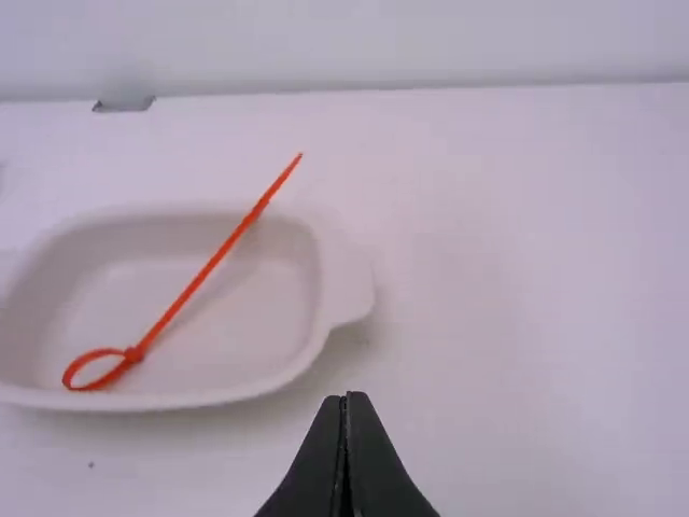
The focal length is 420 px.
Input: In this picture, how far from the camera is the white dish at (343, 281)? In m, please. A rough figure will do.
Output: 0.24 m
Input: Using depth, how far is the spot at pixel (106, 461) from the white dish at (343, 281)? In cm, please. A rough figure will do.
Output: 15 cm
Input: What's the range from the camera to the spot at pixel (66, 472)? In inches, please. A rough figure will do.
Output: 8 in
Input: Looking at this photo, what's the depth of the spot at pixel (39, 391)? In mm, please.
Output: 195 mm
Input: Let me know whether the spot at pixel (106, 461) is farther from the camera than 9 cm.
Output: yes
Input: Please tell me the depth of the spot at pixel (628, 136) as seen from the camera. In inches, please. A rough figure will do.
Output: 17 in
